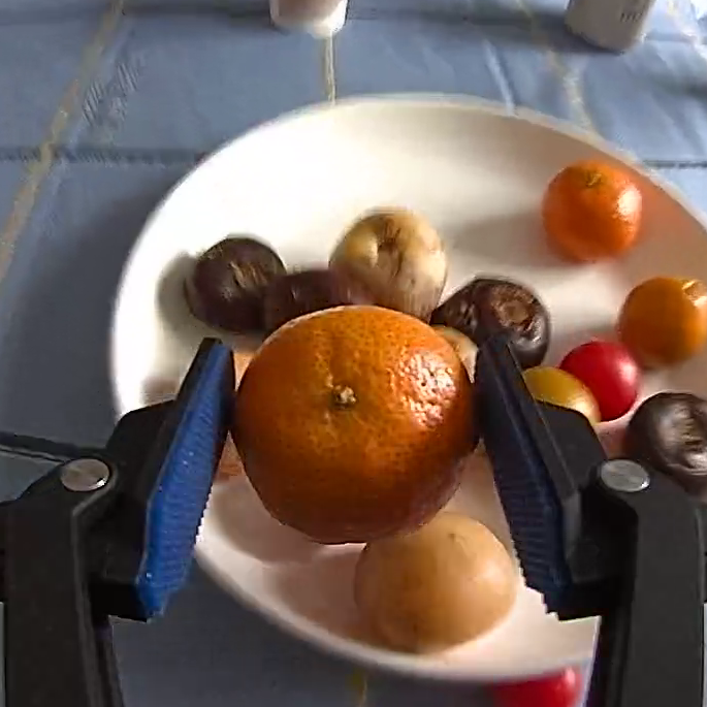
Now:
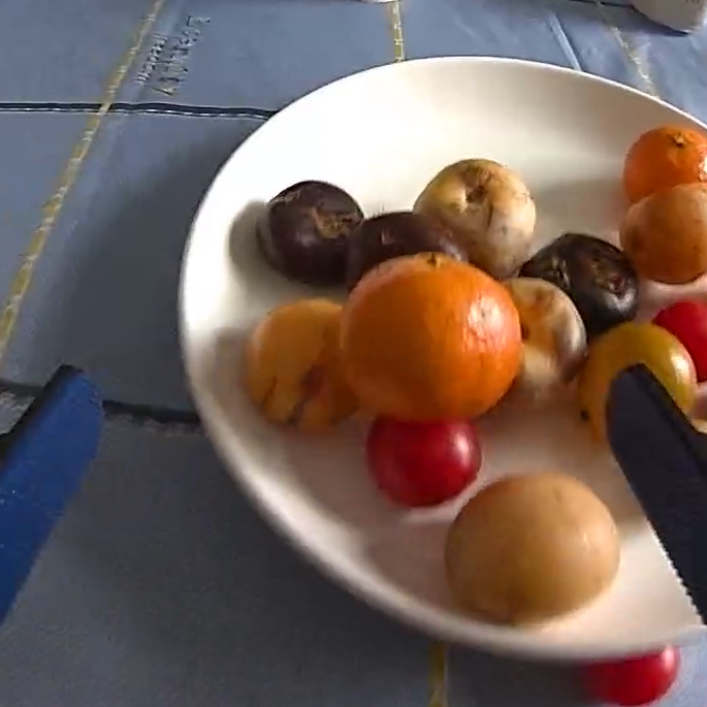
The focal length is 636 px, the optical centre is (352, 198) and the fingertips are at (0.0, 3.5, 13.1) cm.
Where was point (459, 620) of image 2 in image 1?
[367, 648]
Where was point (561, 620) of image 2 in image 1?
[463, 646]
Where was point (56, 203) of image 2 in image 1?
[4, 253]
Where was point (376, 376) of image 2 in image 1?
[282, 423]
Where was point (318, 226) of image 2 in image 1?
[238, 279]
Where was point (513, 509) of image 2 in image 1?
[412, 546]
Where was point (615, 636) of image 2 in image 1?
[516, 660]
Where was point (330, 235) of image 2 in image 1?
[250, 288]
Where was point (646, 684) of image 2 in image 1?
[551, 702]
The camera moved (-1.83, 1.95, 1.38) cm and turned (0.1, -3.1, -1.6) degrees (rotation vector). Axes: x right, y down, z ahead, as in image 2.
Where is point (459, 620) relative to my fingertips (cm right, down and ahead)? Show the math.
Match in image 1: (367, 648)
Lens distortion: too large to triangulate
Estimated depth ≈ 12.3 cm
Right of the camera ≈ 2.5 cm
Down from the camera ≈ 9.8 cm
From the fingertips = (right, down, depth) - fingertips = (2.5, 9.8, 12.3) - (0.0, 3.5, 13.1) = (2.5, 6.3, -0.8) cm
Between the fingers? no
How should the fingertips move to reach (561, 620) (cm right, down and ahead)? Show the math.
Match in image 1: (463, 646)
Lens distortion: too large to triangulate
Estimated depth ≈ 12.4 cm
Right of the camera ≈ 5.1 cm
Down from the camera ≈ 10.3 cm
From the fingertips = (right, down, depth) - fingertips = (5.1, 10.3, 12.4) - (0.0, 3.5, 13.1) = (5.1, 6.8, -0.7) cm
Between the fingers? no
